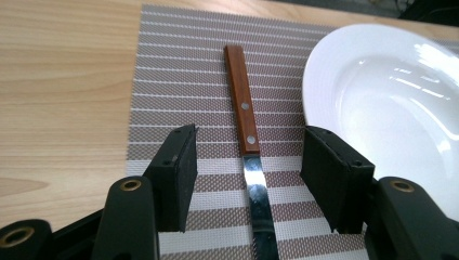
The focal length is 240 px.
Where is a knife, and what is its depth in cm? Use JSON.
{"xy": [265, 243], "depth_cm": 14.8}
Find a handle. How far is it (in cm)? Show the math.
Pixel: (243, 106)
Edges: (233, 101), (250, 98)
Size in pixels = √((250 - 233)² + (101 - 98)²) = 17 px
True size ≈ 1.4 cm
Depth = focal length · true size / size in pixels = 240 · 1.4 / 17 = 19.8 cm
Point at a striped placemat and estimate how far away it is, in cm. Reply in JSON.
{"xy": [181, 92], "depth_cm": 18.7}
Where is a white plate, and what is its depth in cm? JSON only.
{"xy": [381, 77], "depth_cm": 22.0}
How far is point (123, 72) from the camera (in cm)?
18.4
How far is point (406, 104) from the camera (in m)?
0.222
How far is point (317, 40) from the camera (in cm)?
25.1
